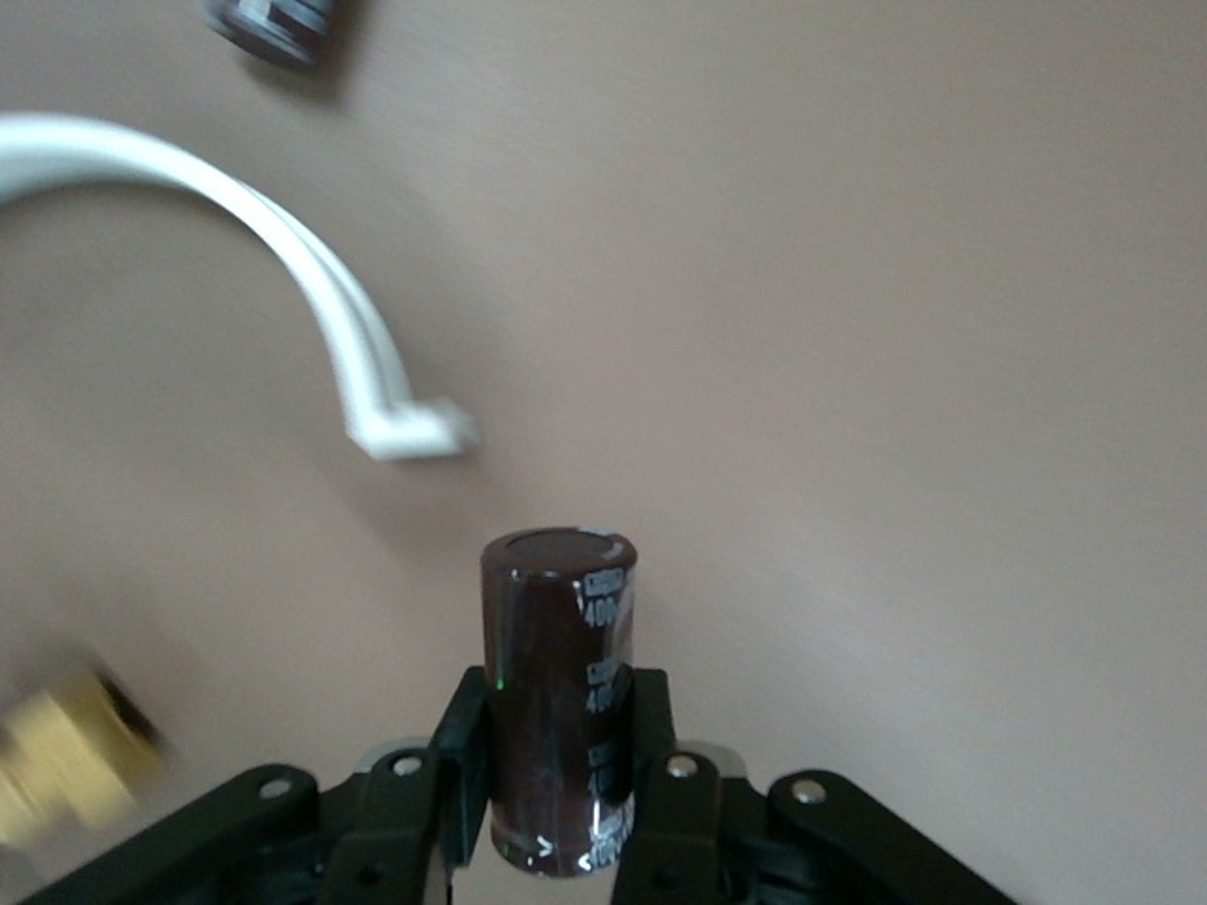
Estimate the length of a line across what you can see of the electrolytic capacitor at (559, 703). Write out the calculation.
Physical size ~ 2.8 cm
Edge pixels: (485, 703), (632, 703)
Size in pixels = 632 - 485 = 147 px
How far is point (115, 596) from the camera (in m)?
0.22
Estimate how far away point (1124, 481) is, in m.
0.24
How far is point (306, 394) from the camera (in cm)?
21.9
